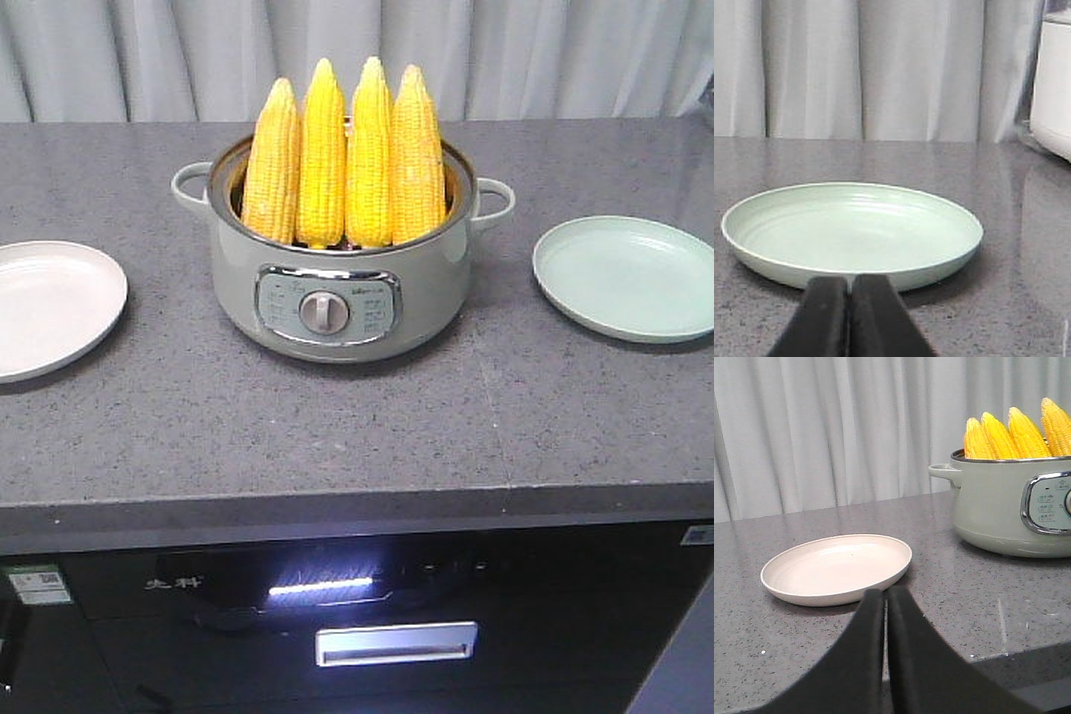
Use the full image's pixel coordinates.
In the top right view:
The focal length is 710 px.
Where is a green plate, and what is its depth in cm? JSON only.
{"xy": [852, 231], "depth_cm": 58.3}
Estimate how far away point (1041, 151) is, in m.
0.905
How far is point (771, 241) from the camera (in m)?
0.555
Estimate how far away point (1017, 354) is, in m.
0.420
